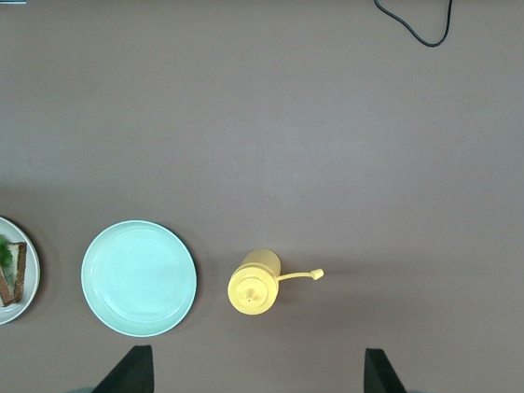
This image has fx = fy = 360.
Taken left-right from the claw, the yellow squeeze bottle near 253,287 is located 2.6 centimeters to the left.
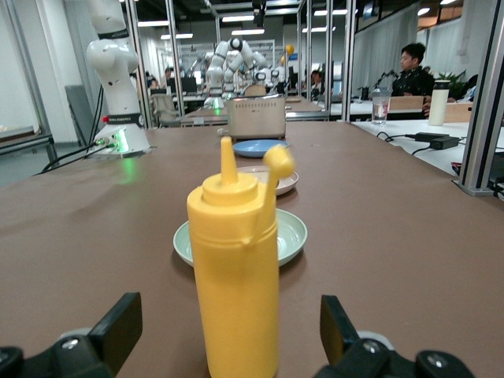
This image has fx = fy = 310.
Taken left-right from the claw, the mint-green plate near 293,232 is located 7.5 centimeters to the right.
